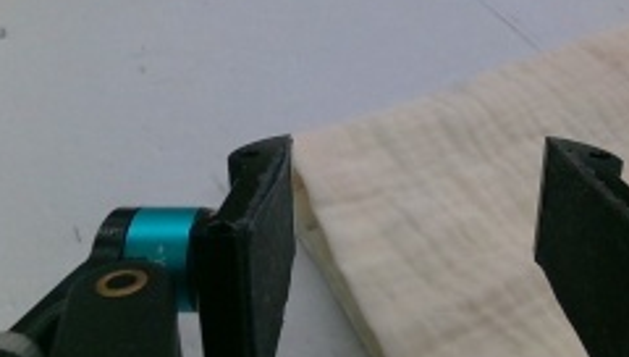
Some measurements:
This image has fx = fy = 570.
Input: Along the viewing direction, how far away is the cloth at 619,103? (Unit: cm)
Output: approx. 21.1 cm
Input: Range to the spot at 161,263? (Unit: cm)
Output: approx. 7.7 cm
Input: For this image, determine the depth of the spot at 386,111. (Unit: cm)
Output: approx. 20.3 cm
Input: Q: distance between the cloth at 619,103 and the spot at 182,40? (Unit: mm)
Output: approx. 173 mm
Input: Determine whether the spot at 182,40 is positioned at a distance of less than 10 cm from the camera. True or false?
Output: false
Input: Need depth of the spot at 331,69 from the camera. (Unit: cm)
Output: approx. 22.0 cm
